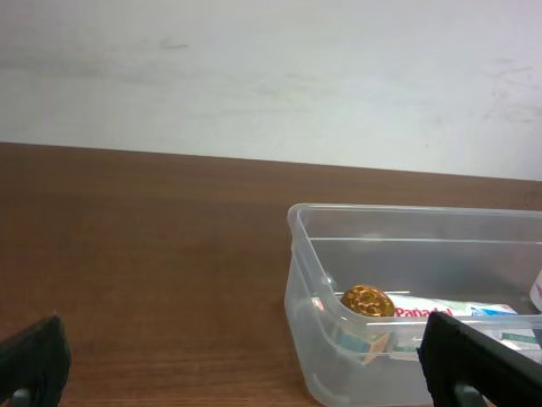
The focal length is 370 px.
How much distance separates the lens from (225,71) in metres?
0.561

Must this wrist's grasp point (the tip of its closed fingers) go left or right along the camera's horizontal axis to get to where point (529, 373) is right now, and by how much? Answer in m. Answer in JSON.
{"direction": "right", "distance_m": 0.051}

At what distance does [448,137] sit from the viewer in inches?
26.66

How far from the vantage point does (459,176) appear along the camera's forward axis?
711 mm

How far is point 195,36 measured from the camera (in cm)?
53.1

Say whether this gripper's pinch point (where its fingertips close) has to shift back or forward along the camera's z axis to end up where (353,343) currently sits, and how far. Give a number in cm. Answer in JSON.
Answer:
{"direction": "forward", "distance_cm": 13.1}

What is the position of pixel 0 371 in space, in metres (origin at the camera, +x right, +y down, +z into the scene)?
(-0.052, 0.032, 0.067)

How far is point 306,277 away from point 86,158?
0.435m

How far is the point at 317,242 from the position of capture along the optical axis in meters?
0.340

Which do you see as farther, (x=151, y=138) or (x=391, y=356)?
(x=151, y=138)

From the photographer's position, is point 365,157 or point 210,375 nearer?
point 210,375

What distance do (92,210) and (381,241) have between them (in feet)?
1.085

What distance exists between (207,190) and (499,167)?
1.873 feet

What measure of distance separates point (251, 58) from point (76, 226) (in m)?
0.350

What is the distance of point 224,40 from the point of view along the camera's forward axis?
53.9cm

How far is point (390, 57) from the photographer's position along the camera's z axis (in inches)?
23.24

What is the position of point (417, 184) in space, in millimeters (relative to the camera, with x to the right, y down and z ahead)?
(249, -32, 642)

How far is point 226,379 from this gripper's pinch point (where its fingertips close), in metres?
0.200

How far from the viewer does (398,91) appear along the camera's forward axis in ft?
2.036

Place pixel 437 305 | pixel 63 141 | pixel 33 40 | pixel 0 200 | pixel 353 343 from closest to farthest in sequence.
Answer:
1. pixel 353 343
2. pixel 437 305
3. pixel 0 200
4. pixel 33 40
5. pixel 63 141

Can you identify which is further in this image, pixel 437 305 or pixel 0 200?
pixel 0 200

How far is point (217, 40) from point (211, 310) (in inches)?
15.73

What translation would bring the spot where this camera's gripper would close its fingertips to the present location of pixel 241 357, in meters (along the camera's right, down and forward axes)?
(-0.017, 0.087, 0.192)

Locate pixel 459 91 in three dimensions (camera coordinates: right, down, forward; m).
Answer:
(0.317, -0.190, 0.637)

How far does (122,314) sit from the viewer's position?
304mm

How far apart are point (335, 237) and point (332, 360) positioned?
0.123 metres

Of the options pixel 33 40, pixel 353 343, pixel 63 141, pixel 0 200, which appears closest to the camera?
pixel 353 343
